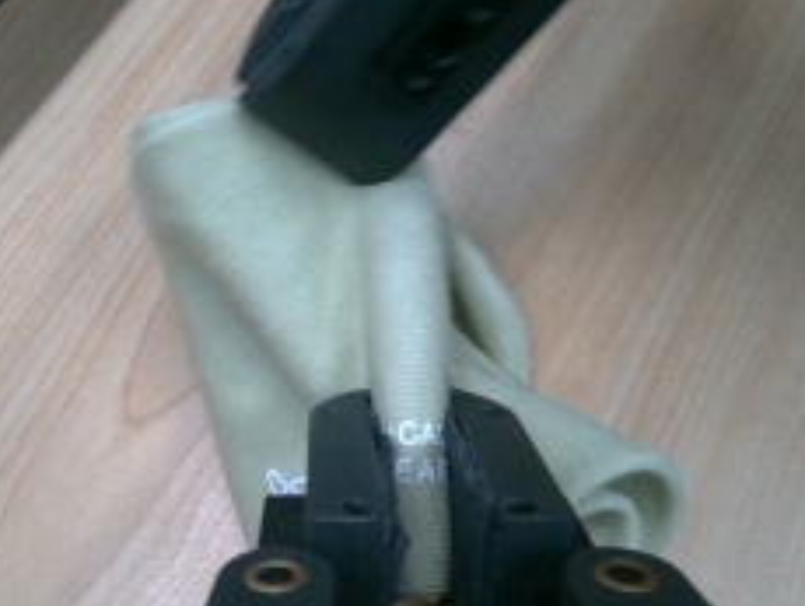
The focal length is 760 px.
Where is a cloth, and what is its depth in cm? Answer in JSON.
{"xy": [341, 295], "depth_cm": 9.7}
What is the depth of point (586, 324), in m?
0.145
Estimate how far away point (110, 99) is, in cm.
16.3
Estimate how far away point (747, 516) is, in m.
0.133
